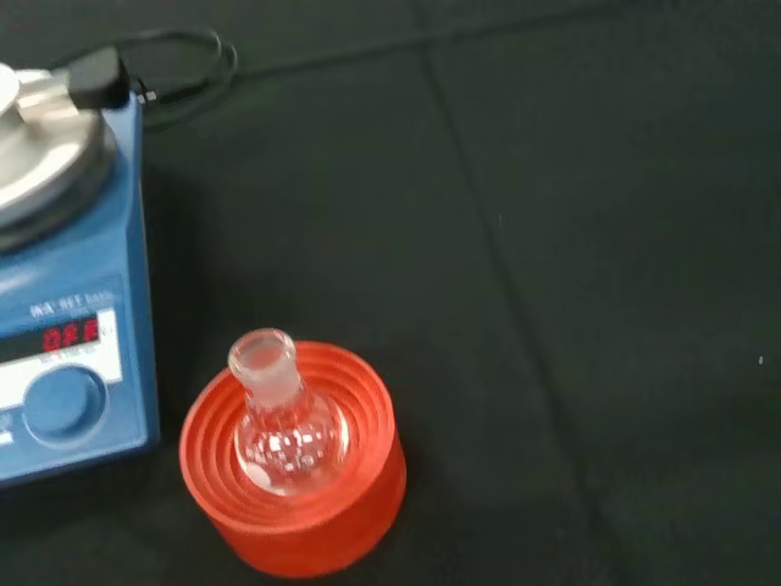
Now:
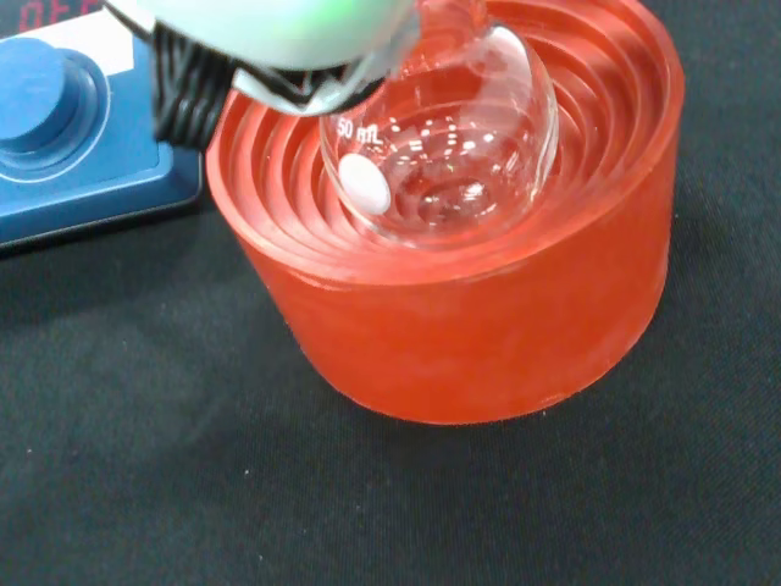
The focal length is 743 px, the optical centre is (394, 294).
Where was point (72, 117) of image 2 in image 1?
[88, 411]
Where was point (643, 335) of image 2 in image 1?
[392, 524]
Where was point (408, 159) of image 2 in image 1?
[279, 462]
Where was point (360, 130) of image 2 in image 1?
[254, 448]
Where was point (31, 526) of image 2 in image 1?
out of view
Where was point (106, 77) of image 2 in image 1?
[105, 384]
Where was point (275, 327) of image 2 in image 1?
[208, 526]
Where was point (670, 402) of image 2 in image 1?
[401, 559]
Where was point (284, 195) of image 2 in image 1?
[218, 473]
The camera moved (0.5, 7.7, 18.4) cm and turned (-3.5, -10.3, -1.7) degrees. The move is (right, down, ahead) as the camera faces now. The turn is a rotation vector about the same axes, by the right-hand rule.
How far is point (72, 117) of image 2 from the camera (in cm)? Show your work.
In image 1: (88, 411)
Lens distortion: small
Without the rotation = (88, 411) rotated by (3.5, 10.3, 1.7) degrees = (234, 353)
Parallax in y = 353 − 117 = 236 px
Pixels from centre = 353 − 294 = 59 px
Depth = (focal length × move down − pixels from centre × move ahead) / parallax = (743 × 7.7 − 59 × 18.4) / 236 = (5721.1 − 1085.6) / 236 = 4635.5 / 236 = 19.6 cm
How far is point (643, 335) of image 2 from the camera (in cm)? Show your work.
In image 1: (392, 524)
Lens distortion: small
Without the rotation = (392, 524) rotated by (3.5, 10.3, 1.7) degrees = (520, 480)
Parallax in y = 480 − 335 = 145 px
Pixels from centre = 480 − 294 = 186 px
Depth = (focal length × move down − pixels from centre × move ahead) / parallax = (743 × 7.7 − 186 × 18.4) / 145 = (5721.1 − 3422.4) / 145 = 2298.7 / 145 = 15.9 cm
